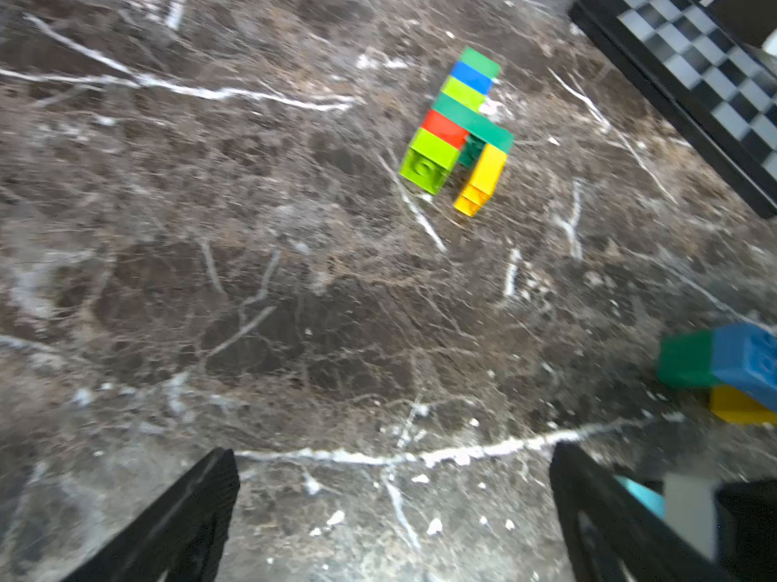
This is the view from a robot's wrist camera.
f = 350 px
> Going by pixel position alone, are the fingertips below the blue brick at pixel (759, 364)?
yes
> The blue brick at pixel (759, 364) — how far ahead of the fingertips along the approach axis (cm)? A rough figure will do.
approximately 9 centimeters
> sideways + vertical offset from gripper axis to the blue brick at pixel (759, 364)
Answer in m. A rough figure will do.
0.21 meters to the right; 0.05 meters down
